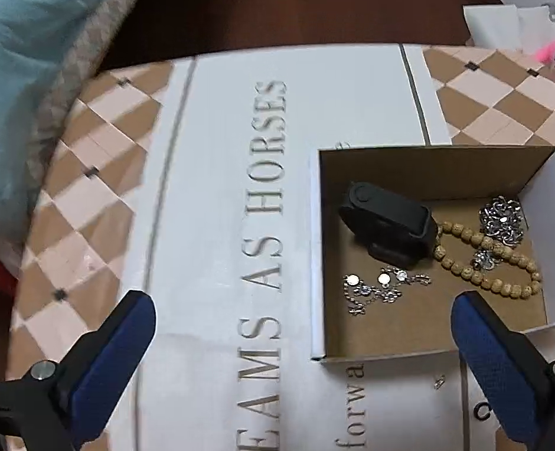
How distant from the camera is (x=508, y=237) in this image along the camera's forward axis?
0.237 metres

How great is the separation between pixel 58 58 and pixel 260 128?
0.323 metres

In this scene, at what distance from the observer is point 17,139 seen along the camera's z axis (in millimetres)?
306

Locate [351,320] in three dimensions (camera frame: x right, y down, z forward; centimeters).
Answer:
(4.9, 6.4, 23.5)

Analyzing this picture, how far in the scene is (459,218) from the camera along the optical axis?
0.253 m

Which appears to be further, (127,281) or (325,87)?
(325,87)

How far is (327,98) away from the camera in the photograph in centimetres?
31.8

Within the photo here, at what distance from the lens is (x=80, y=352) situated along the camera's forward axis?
0.076 m

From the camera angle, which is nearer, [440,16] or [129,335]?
[129,335]

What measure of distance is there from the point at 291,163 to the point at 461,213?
14.2 centimetres

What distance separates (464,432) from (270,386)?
13.7cm

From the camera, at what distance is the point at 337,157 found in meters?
0.214

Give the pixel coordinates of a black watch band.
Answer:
(387, 221)

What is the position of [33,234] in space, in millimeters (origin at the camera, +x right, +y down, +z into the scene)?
(-235, 14, 292)

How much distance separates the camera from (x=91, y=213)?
0.964ft

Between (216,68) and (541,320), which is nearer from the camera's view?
(541,320)

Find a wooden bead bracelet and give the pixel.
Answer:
(487,265)

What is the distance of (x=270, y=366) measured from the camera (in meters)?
0.230

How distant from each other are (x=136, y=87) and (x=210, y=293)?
24.6 centimetres
